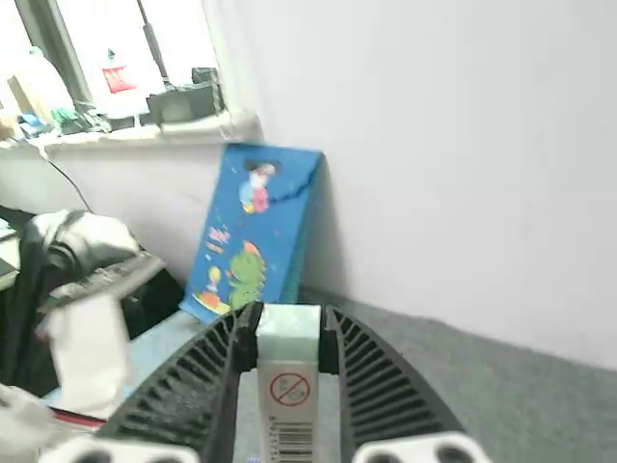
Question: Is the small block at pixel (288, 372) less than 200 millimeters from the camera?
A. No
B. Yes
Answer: B. Yes

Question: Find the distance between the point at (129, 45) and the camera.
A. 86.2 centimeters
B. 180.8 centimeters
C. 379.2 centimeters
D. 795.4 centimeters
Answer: A. 86.2 centimeters

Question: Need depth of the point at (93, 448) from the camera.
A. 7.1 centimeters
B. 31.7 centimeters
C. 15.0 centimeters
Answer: A. 7.1 centimeters

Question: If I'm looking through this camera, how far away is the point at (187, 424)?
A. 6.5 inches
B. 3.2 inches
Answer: B. 3.2 inches

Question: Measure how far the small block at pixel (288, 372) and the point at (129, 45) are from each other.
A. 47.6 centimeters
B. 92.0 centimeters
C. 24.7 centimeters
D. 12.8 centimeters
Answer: B. 92.0 centimeters

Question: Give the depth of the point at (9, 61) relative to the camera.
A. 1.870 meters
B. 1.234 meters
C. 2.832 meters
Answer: B. 1.234 meters

